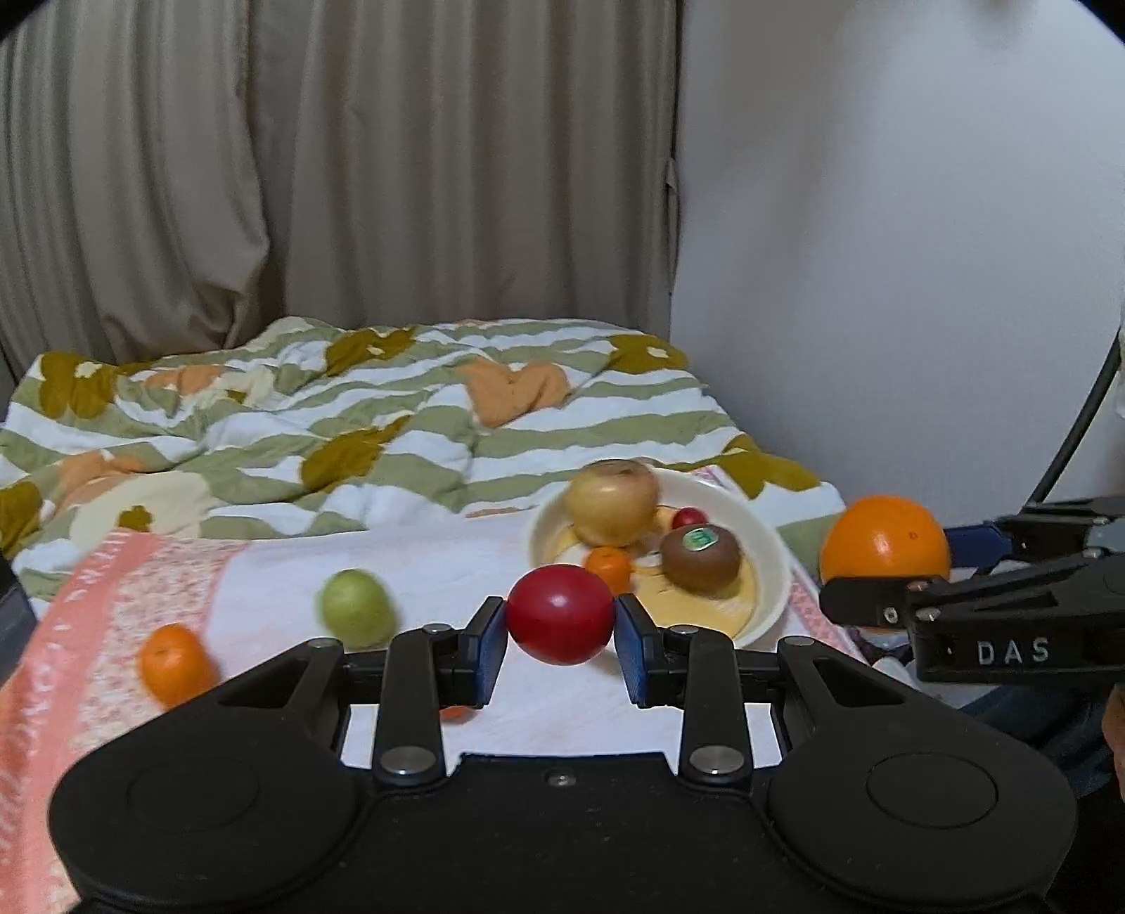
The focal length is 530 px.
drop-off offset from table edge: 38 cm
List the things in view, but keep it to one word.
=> fruit
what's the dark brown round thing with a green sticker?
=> looks like a toy or real kiwi
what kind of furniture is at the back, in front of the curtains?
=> a bed with a patterned cover
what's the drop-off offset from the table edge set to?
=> The drop-off offset from the table edge is 38 cm.
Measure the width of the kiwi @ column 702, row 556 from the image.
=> 2.3 inches
